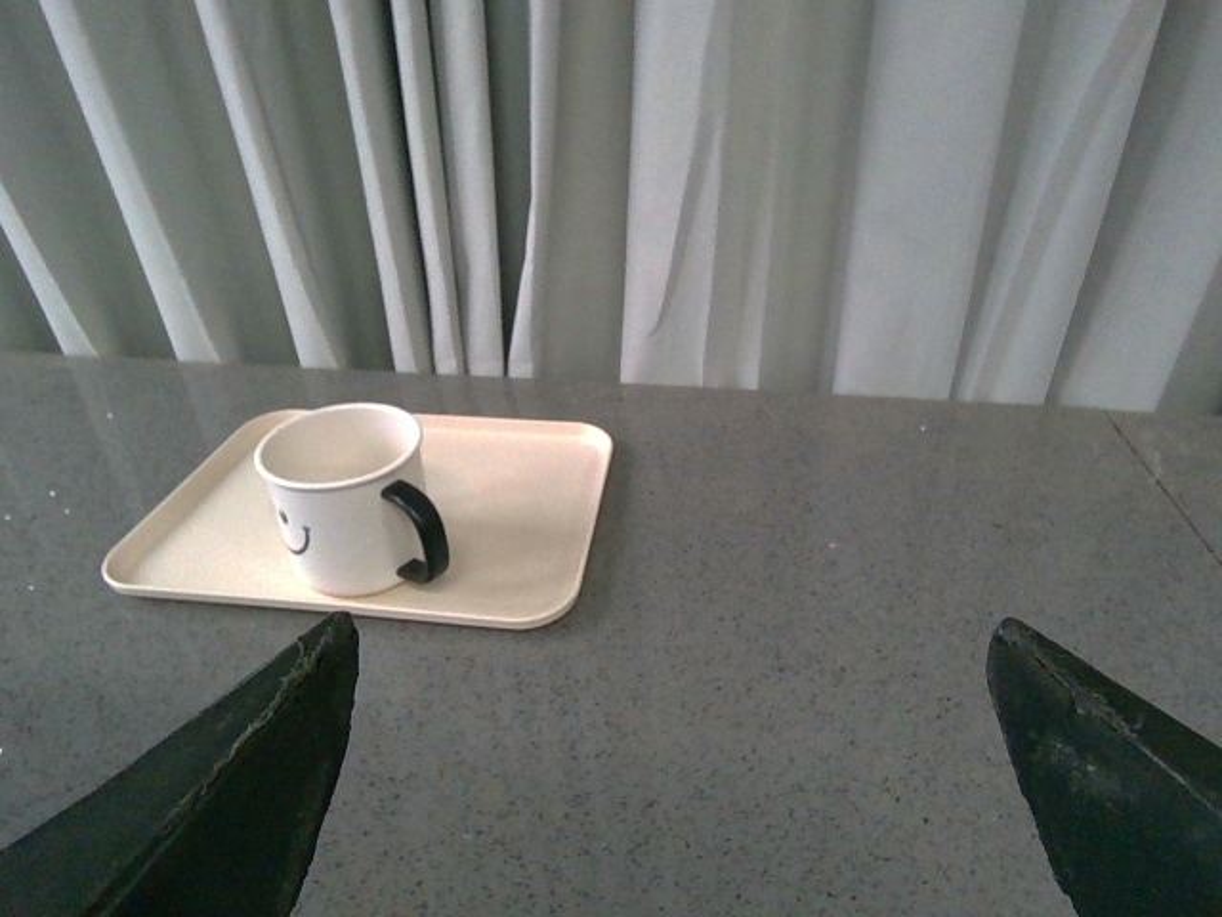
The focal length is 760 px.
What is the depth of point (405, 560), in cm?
45.6
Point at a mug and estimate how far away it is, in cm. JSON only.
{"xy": [340, 530], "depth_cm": 43.2}
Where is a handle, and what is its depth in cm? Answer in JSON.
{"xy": [409, 497], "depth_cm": 42.8}
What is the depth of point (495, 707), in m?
0.39
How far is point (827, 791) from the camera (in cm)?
34.6
